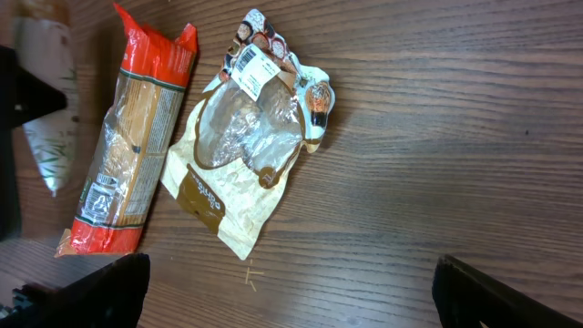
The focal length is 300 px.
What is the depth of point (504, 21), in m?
0.227
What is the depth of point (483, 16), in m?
0.232
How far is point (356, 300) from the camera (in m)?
0.290
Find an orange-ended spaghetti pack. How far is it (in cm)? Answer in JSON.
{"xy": [158, 58], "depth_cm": 30.0}
